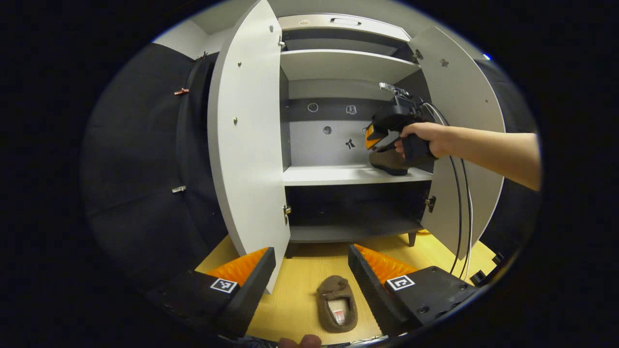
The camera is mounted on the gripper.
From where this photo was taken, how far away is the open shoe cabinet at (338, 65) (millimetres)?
417 mm.
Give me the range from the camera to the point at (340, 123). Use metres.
0.620 m.
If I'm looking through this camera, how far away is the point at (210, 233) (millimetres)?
836 mm.
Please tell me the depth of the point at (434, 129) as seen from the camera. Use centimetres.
18.1 cm.
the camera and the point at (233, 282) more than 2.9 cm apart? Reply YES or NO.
YES.
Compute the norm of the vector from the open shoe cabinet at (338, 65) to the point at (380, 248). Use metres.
0.786 m.
